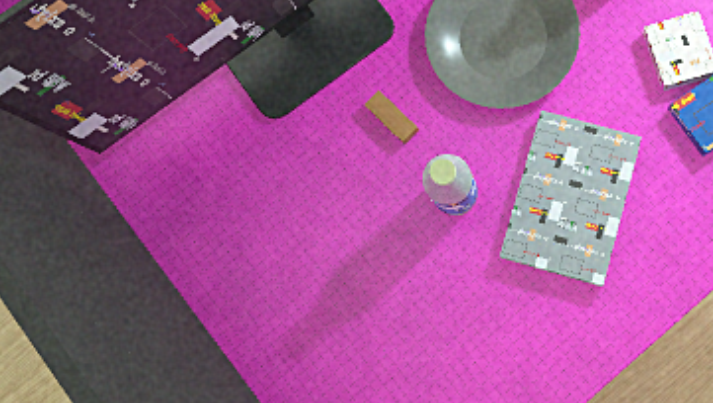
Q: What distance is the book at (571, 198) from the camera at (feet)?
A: 4.2
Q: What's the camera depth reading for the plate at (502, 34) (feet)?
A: 4.4
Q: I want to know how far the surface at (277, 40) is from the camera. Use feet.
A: 4.6
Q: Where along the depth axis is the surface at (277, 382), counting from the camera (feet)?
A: 4.4
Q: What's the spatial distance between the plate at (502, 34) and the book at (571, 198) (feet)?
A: 0.8
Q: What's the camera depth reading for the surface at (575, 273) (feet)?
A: 4.2
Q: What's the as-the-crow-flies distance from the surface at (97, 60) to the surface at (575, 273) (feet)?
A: 2.0
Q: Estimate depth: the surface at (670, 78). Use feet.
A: 4.2
